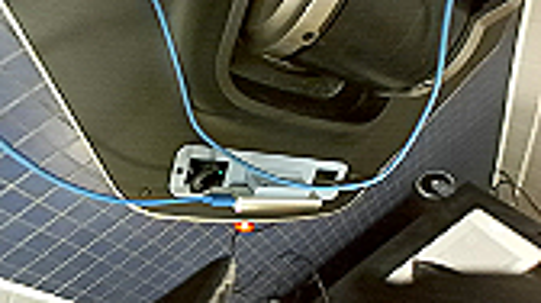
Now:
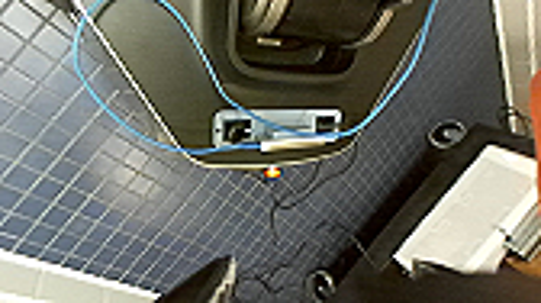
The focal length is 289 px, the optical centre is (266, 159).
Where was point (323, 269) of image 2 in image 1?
[277, 298]
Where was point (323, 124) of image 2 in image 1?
[322, 178]
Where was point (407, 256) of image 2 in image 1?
out of view
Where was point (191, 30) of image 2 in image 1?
[165, 22]
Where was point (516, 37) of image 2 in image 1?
[525, 101]
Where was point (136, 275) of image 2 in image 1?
[57, 283]
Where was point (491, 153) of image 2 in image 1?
[477, 216]
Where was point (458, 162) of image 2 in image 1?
[443, 218]
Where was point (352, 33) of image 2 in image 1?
[397, 83]
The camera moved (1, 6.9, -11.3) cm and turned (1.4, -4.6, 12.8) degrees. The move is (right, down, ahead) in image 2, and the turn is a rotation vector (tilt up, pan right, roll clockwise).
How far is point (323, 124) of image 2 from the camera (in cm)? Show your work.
In image 1: (322, 178)
Lens distortion: small
With the camera's turn undone = (322, 178) rotated by (-1.4, 4.6, -12.8) degrees = (350, 170)
Parallax in y = 170 − 124 = 46 px
Pixels from centre = 170 − 159 = 11 px
Depth = (focal length × move down − pixels from centre × move ahead) ÷ parallax = (289 × 6.9 − 11 × (-11.3)) ÷ 46 = (1994.1 − (-124.3)) ÷ 46 = 2118.4 ÷ 46 = 46.1 cm
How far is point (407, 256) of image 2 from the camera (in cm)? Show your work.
In image 1: out of view, so can't triangulate
Estimated depth ≈ 95.9 cm
